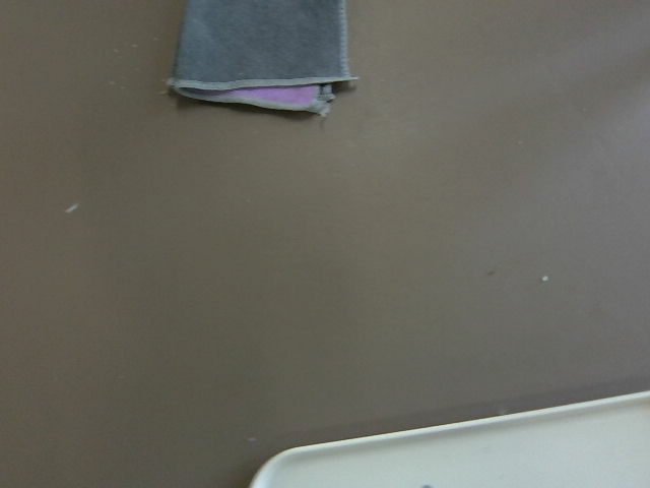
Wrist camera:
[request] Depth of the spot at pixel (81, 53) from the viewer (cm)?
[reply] 35.9
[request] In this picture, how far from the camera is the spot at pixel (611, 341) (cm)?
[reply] 32.6
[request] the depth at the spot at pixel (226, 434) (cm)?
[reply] 30.7
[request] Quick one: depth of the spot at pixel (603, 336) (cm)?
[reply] 32.6
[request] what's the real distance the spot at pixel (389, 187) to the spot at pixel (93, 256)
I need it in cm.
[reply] 21.5
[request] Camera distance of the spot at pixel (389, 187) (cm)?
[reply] 34.4
